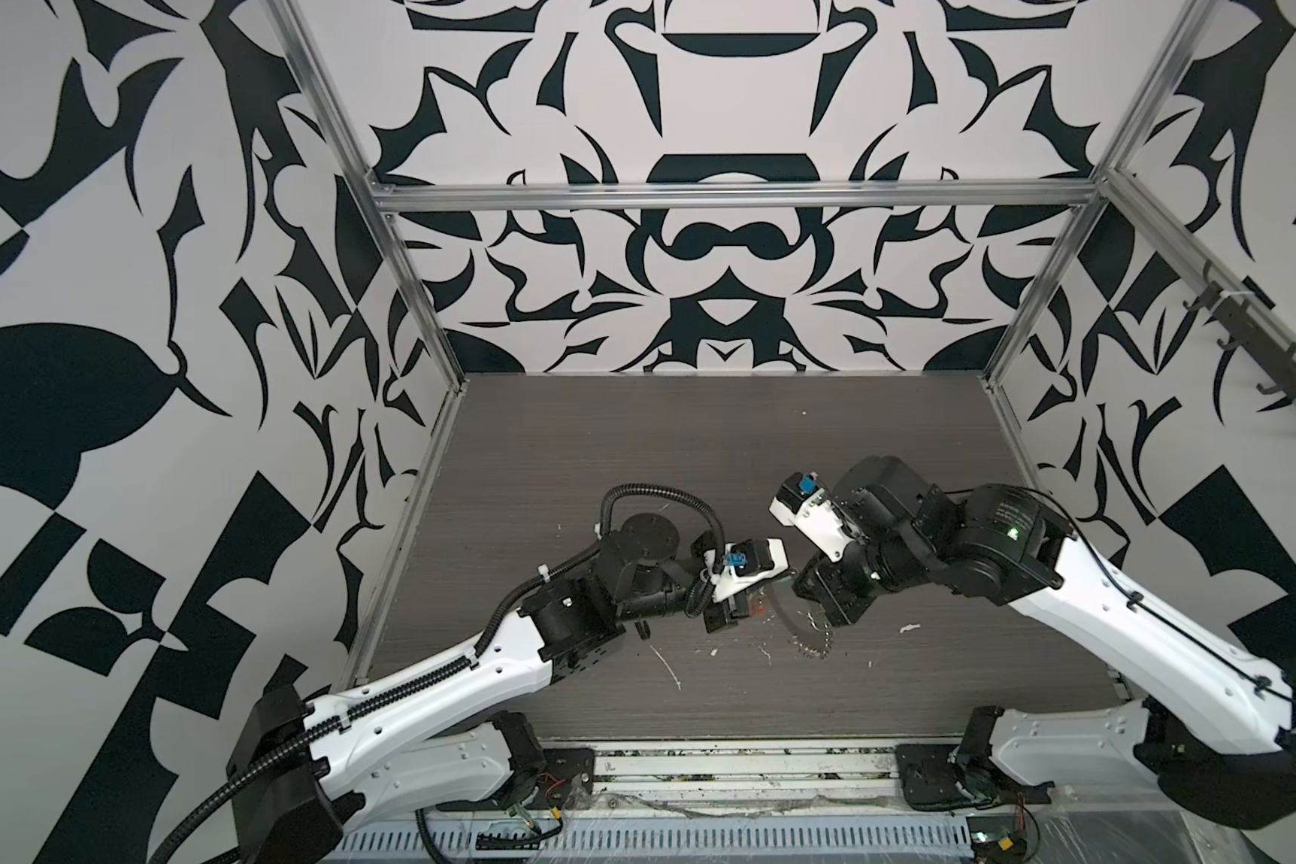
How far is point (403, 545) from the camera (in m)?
1.036
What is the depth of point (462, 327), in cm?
117.3
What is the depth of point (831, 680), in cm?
84.0
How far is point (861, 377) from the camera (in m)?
1.230
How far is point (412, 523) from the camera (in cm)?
104.9
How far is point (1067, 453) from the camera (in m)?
1.034
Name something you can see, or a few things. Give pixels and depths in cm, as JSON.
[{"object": "small green circuit board", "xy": [990, 838], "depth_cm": 72.9}, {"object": "white slotted cable duct", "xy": [826, 834], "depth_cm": 72.1}]
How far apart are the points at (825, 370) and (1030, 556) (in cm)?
89.0
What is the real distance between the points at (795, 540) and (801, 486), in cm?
5.5
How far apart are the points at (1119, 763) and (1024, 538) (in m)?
0.260
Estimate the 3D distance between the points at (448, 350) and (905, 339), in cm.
96.7
